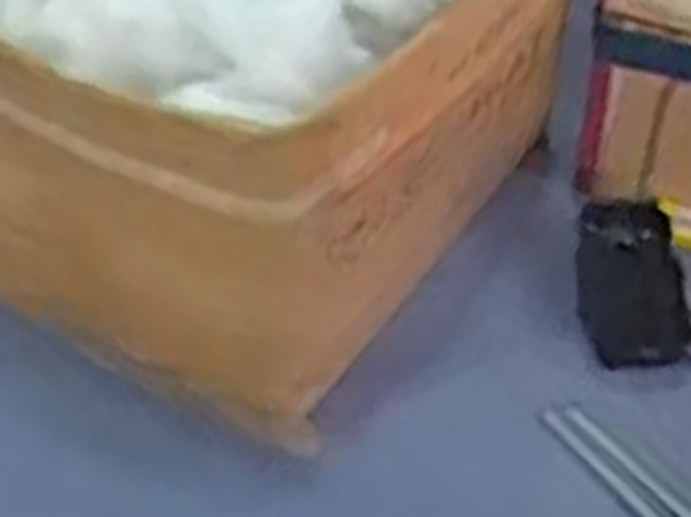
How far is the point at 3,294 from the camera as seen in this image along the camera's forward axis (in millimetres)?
796

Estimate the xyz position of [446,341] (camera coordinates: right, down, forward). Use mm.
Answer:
(53, 44, 804)

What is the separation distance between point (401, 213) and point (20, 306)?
0.200 meters

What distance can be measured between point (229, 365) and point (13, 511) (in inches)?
4.59

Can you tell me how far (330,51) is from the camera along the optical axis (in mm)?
682

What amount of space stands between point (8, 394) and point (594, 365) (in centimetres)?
29.5

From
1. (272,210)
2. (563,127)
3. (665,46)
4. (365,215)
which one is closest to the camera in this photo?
(272,210)

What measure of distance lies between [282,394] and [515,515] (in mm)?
125

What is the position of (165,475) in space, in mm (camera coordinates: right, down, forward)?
(-83, 100, 727)

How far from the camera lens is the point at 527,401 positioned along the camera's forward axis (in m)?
0.781

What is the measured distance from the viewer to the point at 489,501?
2.403ft

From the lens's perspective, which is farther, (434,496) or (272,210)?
(434,496)

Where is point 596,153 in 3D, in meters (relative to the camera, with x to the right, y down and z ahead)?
(0.146, -0.061, 0.884)

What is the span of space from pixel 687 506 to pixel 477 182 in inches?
8.93

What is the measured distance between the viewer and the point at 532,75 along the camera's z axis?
0.853 m

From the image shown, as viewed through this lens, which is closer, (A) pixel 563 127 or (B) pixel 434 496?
(B) pixel 434 496

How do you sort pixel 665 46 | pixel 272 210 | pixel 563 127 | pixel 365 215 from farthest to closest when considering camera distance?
pixel 563 127 → pixel 665 46 → pixel 365 215 → pixel 272 210

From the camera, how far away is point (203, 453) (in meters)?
0.738

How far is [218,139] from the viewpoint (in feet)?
2.057

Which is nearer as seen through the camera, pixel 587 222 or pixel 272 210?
pixel 272 210

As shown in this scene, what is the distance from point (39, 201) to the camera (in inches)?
29.19

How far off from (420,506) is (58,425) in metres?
0.179

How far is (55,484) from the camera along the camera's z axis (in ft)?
2.381
